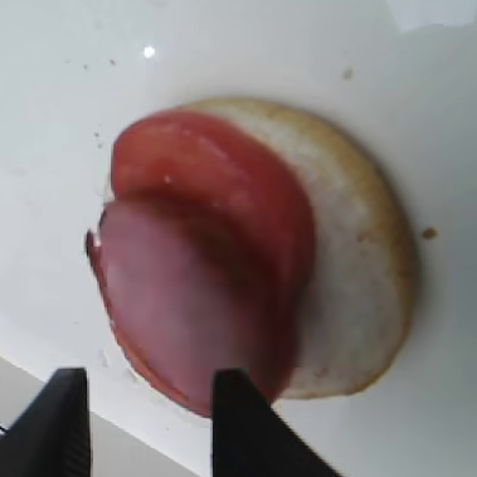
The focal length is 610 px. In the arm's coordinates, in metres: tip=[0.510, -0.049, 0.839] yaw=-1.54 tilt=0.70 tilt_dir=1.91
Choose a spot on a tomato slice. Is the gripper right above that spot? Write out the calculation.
Tomato slice: pixel (189, 154)
Spot straight below the gripper: (222, 307)
Error right in the picture ≈ -0.016 m
Error up in the picture ≈ 0.031 m
Picture right, in the arm's axes = (cos(yaw), sin(yaw)) = (cos(-1.54), sin(-1.54)) = (0.031, -1.000)
Picture up, in the arm's axes = (-sin(yaw), cos(yaw)) = (1.000, 0.031)
Move = error right × picture right + error up × picture up = -0.016 × (0.031, -1.000) + 0.031 × (1.000, 0.031) = (0.031, 0.017) m
Target = tip + move = (0.510, -0.049) + (0.031, 0.017) = (0.541, -0.032) m
Distance to move = √(0.031² + 0.017²) = 0.035 m
Lined up (within 0.02 m)? 0.035 ≥ 0.02, so no
